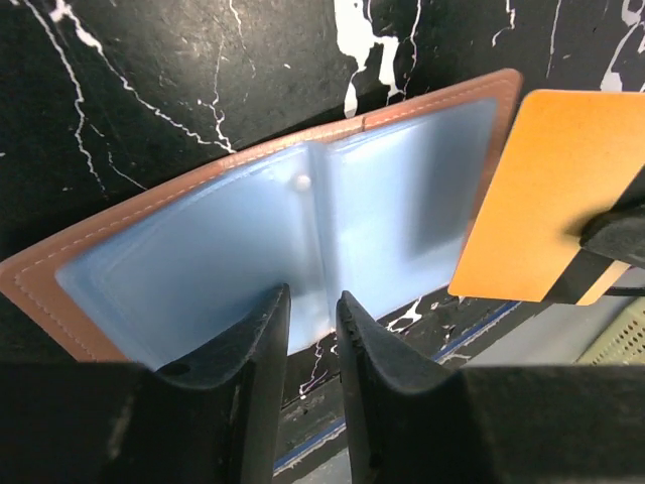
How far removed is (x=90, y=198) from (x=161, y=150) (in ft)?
0.067

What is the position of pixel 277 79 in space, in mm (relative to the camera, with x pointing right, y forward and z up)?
(-10, 101, 42)

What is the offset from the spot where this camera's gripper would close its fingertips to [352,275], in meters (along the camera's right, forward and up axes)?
(0.016, 0.003, 0.007)

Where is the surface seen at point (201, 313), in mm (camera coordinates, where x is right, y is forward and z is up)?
(-36, 124, -21)

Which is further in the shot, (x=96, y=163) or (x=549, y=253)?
(x=549, y=253)

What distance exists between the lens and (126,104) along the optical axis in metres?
0.086

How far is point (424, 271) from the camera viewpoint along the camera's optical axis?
178mm

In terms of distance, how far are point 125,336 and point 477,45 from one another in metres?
0.144

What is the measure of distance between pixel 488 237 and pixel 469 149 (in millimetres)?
39

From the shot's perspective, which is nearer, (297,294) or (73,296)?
(73,296)

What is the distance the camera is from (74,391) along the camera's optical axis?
33 millimetres

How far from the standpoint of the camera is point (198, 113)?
0.314 ft

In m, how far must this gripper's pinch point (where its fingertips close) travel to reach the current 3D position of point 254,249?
0.037

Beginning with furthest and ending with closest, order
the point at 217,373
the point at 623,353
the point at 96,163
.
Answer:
the point at 623,353, the point at 96,163, the point at 217,373

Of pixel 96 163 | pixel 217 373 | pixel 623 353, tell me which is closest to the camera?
pixel 217 373

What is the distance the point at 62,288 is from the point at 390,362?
7.9 cm

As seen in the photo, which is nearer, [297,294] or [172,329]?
[172,329]

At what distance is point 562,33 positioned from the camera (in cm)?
14.9

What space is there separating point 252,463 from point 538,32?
0.541 feet

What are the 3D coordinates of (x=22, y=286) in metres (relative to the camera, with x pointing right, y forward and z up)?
(-0.068, 0.091, -0.010)

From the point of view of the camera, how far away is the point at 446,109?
130 millimetres

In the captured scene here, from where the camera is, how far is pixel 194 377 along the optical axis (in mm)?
39

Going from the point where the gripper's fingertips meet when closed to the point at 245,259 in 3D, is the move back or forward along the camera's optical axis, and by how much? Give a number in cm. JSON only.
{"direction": "back", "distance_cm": 2.8}

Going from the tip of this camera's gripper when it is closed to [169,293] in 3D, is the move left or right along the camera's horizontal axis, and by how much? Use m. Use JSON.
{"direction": "left", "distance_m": 0.040}

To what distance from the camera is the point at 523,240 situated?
0.122 metres

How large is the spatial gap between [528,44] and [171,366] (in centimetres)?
15.8

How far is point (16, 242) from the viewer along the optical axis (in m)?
0.091
